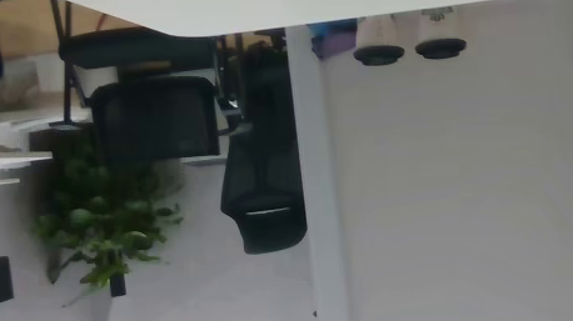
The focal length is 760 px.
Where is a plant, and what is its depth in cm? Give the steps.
Pixel: (104, 217)
Opposite edges: (44, 200), (165, 228)
Apparent size = sqrt((165 - 44)^2 + (228 - 200)^2) = 124 px
Real size: about 86.8 cm
Depth = focal length * real size / apparent size = 760 * 86.8 / 124 = 532.0 cm
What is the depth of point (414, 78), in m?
1.586
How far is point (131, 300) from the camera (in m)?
5.447
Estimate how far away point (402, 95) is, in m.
1.600
